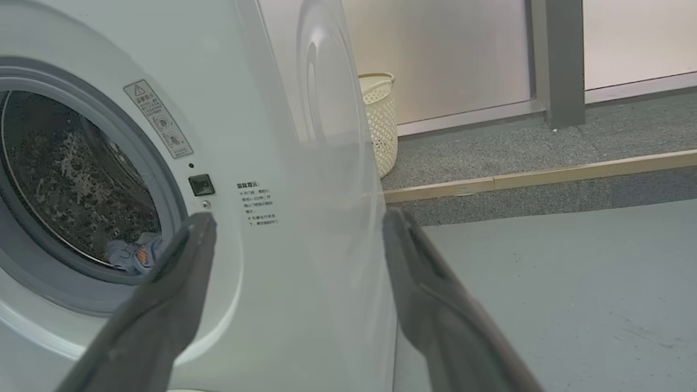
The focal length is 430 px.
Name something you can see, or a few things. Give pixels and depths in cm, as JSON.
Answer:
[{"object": "clothes", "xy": [137, 251], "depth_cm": 57.9}, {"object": "small pale slatted bin", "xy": [381, 120], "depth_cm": 105.4}]

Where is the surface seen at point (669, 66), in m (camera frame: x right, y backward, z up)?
(0.852, -1.190, 0.346)

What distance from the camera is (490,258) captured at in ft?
3.189

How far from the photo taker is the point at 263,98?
351 millimetres

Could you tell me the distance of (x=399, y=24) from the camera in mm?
1189

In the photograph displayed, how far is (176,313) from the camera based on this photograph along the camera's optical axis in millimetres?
79

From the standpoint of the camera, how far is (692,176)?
96.4 cm

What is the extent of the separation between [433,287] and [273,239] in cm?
33.8

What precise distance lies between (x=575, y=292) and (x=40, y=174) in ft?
3.048

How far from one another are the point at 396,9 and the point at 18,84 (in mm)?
996

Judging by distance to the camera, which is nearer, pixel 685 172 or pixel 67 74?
pixel 67 74

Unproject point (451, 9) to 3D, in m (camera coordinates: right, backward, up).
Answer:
(0.279, -1.162, 0.509)

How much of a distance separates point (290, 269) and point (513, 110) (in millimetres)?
1028

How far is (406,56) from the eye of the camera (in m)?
1.230

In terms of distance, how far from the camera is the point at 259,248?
423 millimetres

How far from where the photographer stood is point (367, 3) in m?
1.166

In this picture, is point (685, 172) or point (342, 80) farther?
point (685, 172)

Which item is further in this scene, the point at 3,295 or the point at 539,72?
the point at 539,72
